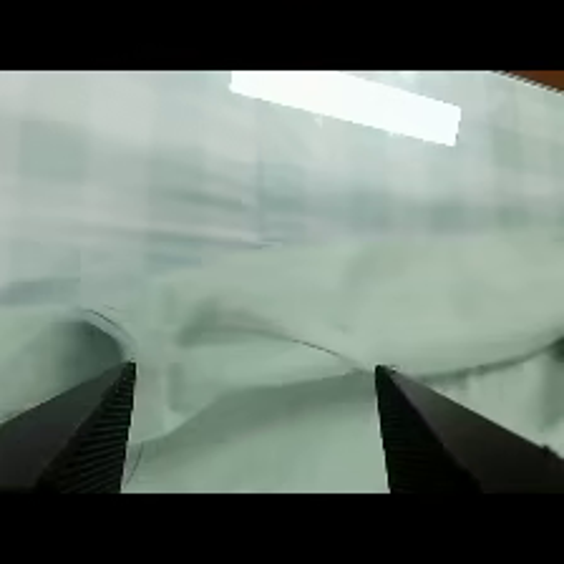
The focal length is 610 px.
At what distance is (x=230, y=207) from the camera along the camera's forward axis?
16.32 inches

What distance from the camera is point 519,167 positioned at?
555 mm

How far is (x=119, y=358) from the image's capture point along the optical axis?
35.8cm

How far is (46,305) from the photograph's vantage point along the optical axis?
13.69 inches

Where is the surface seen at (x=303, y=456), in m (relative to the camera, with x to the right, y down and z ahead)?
(0.027, 0.108, 0.397)

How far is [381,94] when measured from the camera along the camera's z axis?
19.62 inches

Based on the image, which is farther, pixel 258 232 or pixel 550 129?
pixel 550 129

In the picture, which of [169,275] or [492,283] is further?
[492,283]

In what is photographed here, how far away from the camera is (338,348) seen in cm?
42.6

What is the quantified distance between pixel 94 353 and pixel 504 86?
454 mm

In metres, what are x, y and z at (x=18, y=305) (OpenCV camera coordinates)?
(-0.138, 0.008, 0.341)

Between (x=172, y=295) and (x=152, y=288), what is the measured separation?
14 mm

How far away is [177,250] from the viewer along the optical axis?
391mm

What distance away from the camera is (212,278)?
1.306 ft

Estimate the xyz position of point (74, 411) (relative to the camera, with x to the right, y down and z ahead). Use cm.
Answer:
(-3.0, 1.9, 9.6)

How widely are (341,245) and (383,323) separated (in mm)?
66

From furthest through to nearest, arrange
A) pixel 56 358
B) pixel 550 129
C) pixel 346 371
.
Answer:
pixel 550 129, pixel 346 371, pixel 56 358

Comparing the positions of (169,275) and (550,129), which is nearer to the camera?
(169,275)

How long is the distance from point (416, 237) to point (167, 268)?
0.21m

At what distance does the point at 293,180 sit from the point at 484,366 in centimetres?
21.5

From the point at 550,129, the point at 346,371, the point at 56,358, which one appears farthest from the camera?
the point at 550,129

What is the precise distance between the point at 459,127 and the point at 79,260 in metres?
0.35

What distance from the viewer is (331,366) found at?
419 mm
